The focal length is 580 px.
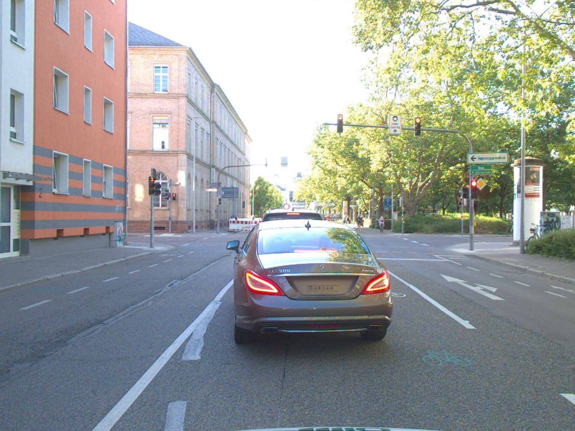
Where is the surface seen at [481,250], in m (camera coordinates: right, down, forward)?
(8.81, 1.51, 26.07)

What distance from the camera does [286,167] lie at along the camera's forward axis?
159 feet

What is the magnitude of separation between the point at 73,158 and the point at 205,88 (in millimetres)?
33144

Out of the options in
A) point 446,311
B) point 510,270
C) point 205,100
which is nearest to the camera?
point 446,311

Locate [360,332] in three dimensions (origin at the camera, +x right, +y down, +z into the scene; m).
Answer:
(0.92, 1.41, 7.30)

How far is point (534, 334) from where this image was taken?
7515 mm

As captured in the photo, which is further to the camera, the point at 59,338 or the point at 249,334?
the point at 59,338

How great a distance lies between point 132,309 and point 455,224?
137ft

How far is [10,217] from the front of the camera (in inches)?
711

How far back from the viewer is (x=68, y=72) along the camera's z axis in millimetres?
21140

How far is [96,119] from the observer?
2408 cm

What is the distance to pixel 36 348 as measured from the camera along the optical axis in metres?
6.99

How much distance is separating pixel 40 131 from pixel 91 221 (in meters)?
5.26

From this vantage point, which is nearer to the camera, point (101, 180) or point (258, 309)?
point (258, 309)

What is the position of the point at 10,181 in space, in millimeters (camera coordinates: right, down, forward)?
(-8026, -938, 17192)

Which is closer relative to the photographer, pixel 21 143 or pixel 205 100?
pixel 21 143

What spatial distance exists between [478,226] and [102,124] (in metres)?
33.5

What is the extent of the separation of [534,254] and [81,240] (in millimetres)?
17361

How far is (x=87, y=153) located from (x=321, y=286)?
19.0 meters

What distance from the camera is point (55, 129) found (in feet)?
66.1

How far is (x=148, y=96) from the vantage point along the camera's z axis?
4495 centimetres

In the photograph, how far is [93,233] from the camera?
23.8m

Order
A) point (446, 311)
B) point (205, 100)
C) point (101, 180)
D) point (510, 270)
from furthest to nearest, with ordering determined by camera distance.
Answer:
point (205, 100) → point (101, 180) → point (510, 270) → point (446, 311)
